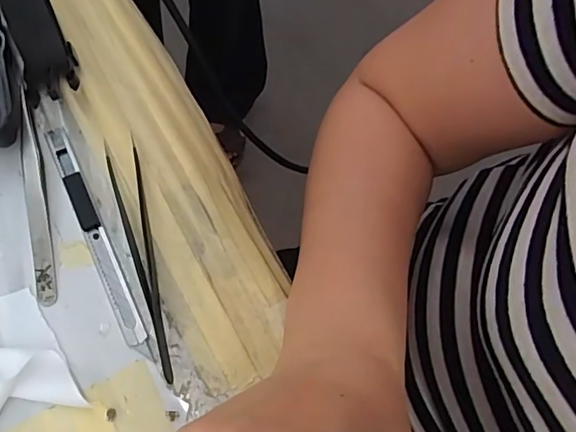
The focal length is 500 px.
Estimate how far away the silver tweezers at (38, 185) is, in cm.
25.9
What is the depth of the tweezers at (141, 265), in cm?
25.2
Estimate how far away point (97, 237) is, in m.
0.25
